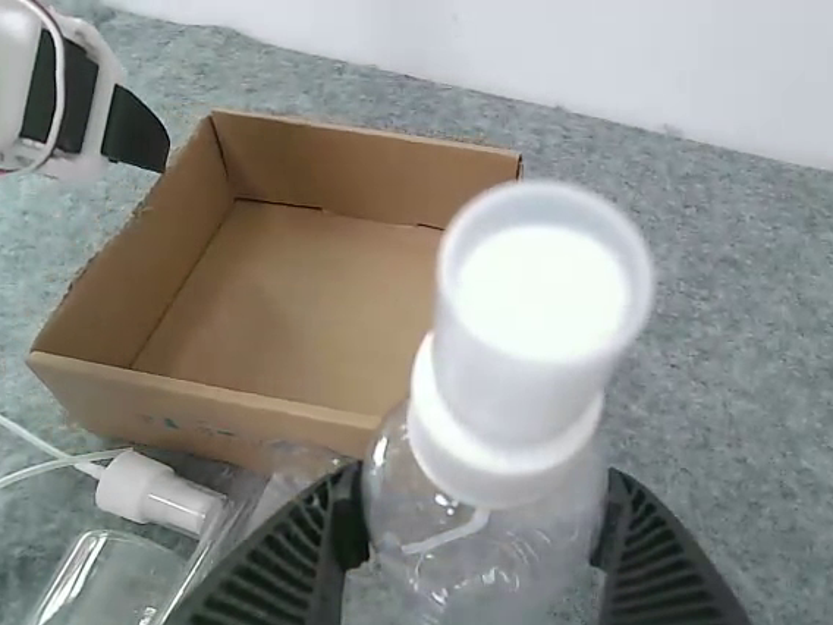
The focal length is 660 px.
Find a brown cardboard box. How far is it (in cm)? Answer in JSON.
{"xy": [248, 323], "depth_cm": 29.9}
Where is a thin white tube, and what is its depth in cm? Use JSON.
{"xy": [52, 465], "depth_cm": 25.4}
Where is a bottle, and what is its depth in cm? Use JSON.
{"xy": [489, 374], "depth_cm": 6.7}
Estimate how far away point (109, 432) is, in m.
0.256
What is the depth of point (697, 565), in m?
0.096
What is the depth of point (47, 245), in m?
0.321
